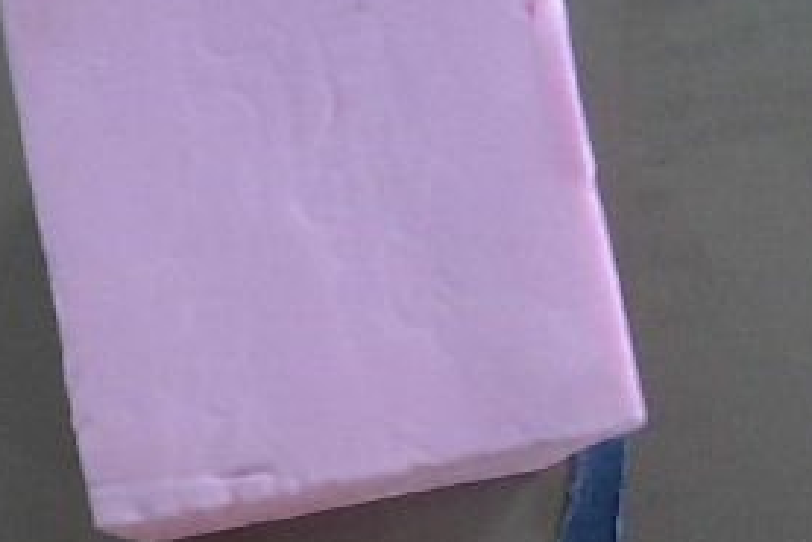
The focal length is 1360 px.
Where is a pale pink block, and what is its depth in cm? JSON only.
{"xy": [306, 133], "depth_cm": 14.7}
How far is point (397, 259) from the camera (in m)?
0.146
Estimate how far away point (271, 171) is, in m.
0.147
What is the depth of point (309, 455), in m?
0.145
